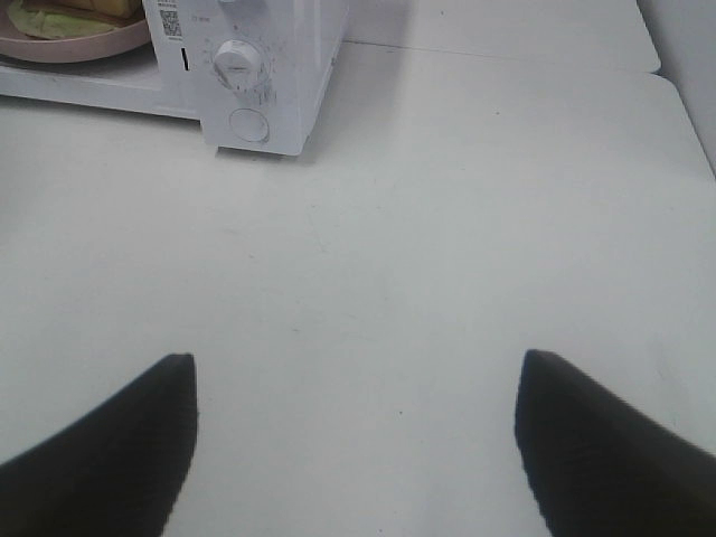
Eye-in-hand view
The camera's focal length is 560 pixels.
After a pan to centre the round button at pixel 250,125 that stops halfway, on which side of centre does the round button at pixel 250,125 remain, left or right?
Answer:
Left
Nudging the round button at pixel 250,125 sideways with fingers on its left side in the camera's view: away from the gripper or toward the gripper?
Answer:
Toward the gripper
